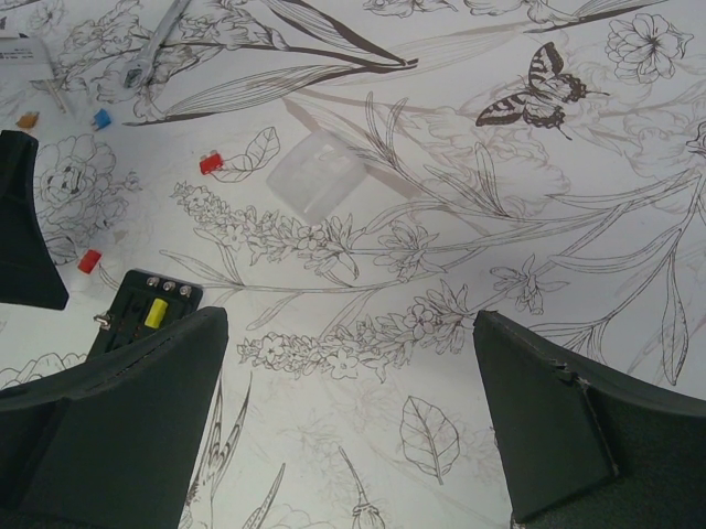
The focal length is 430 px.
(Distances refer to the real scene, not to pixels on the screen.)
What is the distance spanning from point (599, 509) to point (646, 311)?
217mm

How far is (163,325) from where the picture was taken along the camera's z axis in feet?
0.988

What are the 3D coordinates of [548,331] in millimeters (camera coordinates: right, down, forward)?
(116, 39, 260)

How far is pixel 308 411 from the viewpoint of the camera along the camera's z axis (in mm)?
275

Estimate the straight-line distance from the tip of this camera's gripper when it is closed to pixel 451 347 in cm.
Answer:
14.0

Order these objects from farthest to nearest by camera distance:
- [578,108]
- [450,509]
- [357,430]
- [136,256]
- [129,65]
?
1. [129,65]
2. [136,256]
3. [578,108]
4. [357,430]
5. [450,509]

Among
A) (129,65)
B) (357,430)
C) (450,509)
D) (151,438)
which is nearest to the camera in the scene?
(151,438)

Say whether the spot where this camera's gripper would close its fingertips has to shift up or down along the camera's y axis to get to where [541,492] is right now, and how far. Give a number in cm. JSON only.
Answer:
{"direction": "down", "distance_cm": 3.3}

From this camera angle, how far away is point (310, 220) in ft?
1.057

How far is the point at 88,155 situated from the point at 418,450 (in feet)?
1.260

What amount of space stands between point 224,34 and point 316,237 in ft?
0.812

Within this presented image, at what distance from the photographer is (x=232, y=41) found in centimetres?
41.1

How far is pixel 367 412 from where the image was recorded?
267mm

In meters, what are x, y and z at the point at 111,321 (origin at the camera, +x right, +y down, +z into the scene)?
(-0.180, 0.040, 0.316)

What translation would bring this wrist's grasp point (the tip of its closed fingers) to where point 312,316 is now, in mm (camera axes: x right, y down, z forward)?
(-24, 16, 147)

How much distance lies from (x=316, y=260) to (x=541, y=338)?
212 millimetres

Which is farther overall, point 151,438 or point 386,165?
point 386,165

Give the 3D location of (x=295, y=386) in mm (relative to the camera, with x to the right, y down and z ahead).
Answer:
(-40, 78, 282)

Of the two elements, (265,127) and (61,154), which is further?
(61,154)

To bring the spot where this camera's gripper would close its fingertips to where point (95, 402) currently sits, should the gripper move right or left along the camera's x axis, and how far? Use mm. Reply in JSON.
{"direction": "left", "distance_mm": 39}

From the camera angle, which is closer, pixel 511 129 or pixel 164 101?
pixel 511 129

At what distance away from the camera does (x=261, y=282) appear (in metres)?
0.313

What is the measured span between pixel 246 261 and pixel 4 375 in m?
0.213

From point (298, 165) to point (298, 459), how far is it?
21.2 centimetres

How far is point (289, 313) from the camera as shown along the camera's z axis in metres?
0.301

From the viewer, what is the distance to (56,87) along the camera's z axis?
444mm

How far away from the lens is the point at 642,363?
0.798 ft
